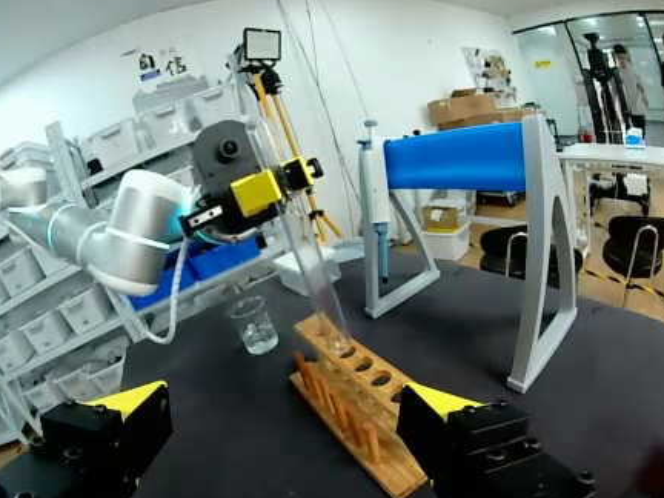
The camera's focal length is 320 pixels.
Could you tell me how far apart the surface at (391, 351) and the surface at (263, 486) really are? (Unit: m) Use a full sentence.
Taking depth into account, the surface at (391, 351) and the surface at (263, 486) are 0.251 m apart.

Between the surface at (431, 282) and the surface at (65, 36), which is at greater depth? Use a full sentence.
Comparing the surface at (65, 36) and the surface at (431, 282), the more distant object is the surface at (65, 36).

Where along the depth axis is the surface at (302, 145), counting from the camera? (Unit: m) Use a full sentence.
The distance between the camera and the surface at (302, 145) comes out to 2.585 m.

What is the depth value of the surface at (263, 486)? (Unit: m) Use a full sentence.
Judging by eye, the surface at (263, 486) is 0.267 m from the camera.

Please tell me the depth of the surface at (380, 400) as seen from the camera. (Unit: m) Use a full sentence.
The distance between the lens and the surface at (380, 400) is 0.251 m.

